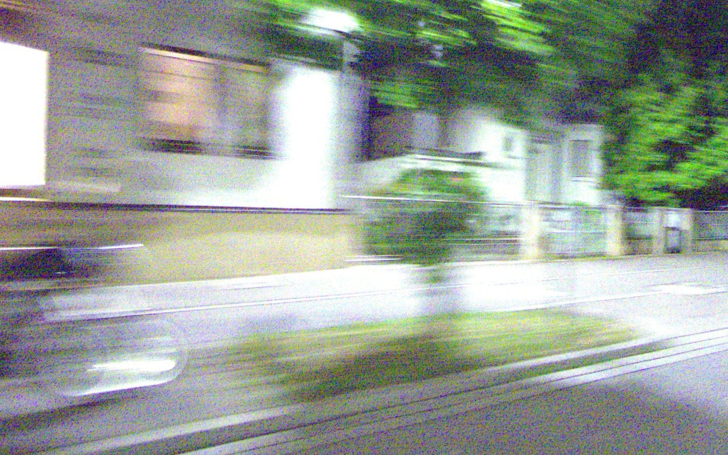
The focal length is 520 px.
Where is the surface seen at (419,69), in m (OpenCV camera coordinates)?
(0.55, -1.53, 5.11)

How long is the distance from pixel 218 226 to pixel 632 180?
12.6 metres

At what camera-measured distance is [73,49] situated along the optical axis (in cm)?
710

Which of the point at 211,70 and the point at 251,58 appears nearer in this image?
the point at 251,58

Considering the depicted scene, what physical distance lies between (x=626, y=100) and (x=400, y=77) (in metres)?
11.7

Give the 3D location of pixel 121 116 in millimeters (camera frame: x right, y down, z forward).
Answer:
(-3421, -1508, 7437)

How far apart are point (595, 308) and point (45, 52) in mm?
7977

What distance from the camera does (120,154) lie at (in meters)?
7.47

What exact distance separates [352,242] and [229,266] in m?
2.18

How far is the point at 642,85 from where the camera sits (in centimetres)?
1374

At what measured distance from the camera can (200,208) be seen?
7.96 metres

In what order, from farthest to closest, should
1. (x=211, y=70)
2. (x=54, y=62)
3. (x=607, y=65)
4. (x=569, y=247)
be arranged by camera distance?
(x=569, y=247) → (x=211, y=70) → (x=54, y=62) → (x=607, y=65)

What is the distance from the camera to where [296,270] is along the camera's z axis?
8.61m

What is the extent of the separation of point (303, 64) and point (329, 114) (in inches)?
170

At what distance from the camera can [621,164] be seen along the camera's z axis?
1691 centimetres

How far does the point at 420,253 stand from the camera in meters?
4.89

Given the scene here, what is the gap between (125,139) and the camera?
296 inches

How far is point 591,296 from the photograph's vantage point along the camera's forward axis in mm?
7470

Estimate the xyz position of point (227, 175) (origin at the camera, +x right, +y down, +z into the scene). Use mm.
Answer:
(-2129, -785, 8169)

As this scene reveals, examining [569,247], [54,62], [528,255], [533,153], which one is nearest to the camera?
[54,62]

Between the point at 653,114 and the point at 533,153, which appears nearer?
the point at 653,114

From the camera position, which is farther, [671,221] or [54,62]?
[671,221]

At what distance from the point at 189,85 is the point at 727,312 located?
832 centimetres
